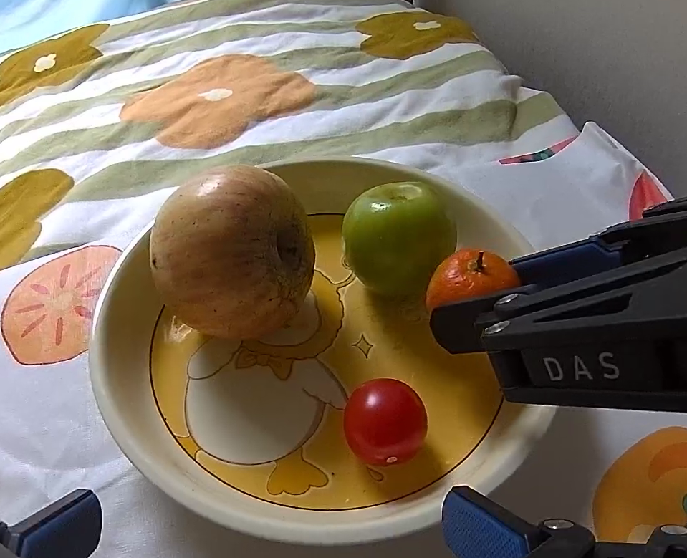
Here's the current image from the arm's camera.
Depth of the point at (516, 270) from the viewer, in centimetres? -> I'd estimate 20.3 cm.
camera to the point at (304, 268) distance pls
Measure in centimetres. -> 22.5 cm or so.
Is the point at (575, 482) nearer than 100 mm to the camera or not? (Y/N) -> N
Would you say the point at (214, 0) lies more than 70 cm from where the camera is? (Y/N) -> Y
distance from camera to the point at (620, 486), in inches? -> Close to 7.7 in.
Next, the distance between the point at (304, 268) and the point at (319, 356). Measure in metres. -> Around 0.039 m.
